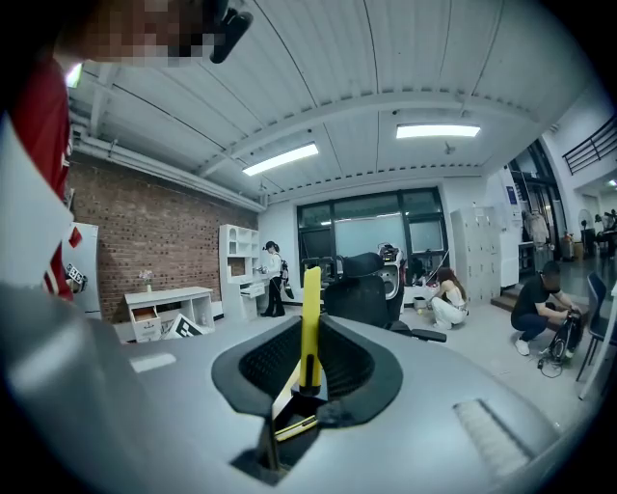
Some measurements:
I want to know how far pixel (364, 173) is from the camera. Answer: about 2.837m
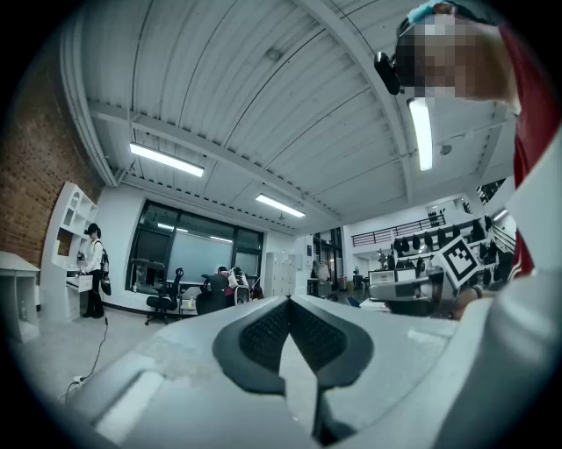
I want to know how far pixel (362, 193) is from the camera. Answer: about 2.573m
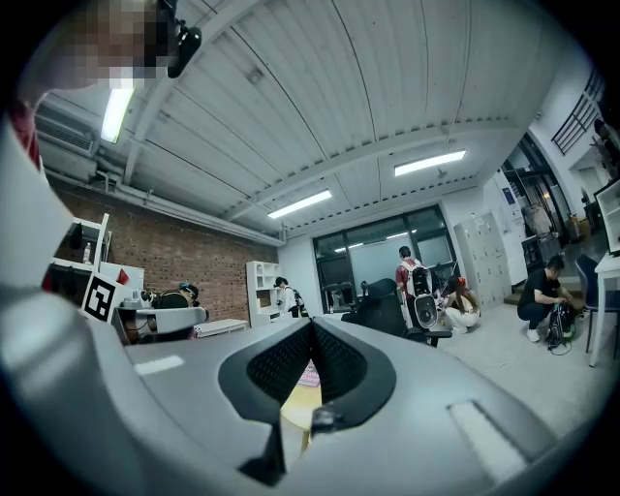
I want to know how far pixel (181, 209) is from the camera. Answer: about 1.747m
